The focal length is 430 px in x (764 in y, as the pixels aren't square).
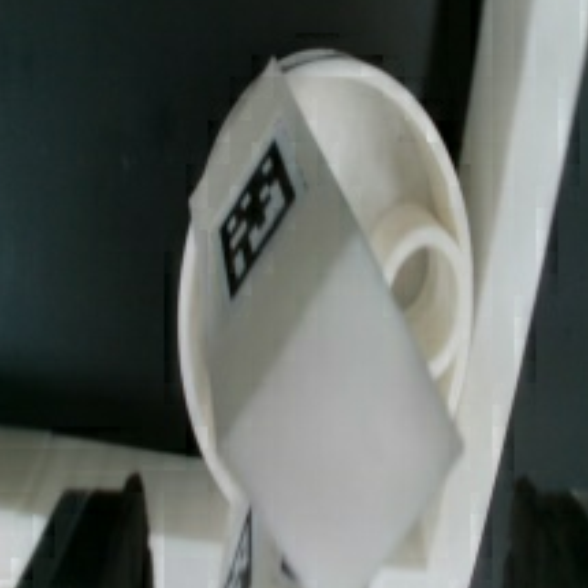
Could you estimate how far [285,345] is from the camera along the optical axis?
7.7cm

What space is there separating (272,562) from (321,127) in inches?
3.33

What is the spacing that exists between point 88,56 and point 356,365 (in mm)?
122

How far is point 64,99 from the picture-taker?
0.503 feet

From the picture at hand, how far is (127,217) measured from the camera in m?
0.164

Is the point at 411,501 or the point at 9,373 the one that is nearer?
the point at 411,501

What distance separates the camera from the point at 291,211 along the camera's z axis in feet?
0.302

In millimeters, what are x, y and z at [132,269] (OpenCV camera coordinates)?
(-62, -5, 168)

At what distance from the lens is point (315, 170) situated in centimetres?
9.1

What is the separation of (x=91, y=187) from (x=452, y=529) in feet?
0.511

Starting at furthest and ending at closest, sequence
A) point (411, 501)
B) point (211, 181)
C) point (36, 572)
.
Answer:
point (211, 181), point (411, 501), point (36, 572)

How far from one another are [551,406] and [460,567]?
6.8 centimetres

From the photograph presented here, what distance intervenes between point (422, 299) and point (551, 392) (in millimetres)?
79

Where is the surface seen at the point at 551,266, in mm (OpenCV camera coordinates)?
(112, -7, 188)

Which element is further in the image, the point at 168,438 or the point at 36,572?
the point at 168,438

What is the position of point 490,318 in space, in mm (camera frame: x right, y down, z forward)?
(70, 5, 153)

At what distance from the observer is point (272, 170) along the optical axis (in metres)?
0.105

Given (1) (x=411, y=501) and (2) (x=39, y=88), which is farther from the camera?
(2) (x=39, y=88)

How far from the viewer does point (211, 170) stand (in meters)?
0.130

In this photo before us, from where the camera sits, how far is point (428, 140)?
0.138m

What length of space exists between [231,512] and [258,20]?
9.9 cm

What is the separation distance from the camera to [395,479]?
0.279 feet

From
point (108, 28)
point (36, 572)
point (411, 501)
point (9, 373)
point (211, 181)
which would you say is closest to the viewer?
point (36, 572)
